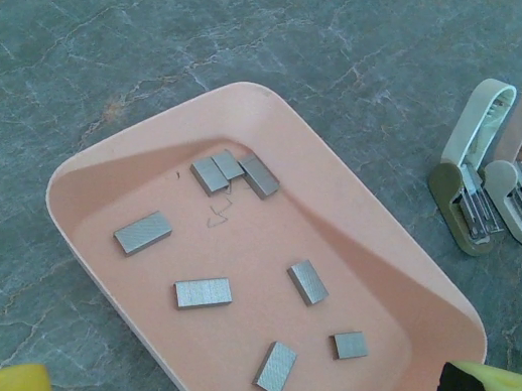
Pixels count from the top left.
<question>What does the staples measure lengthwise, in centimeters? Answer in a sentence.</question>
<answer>I'd guess 2.6 centimeters.</answer>
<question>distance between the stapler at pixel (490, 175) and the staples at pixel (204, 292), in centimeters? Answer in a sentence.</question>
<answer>It's about 24.3 centimeters.</answer>
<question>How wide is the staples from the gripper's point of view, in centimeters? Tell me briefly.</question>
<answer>1.3 centimeters</answer>
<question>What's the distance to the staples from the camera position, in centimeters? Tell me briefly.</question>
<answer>Roughly 18.9 centimeters.</answer>
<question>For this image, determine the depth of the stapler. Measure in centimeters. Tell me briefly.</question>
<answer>Roughly 29.6 centimeters.</answer>
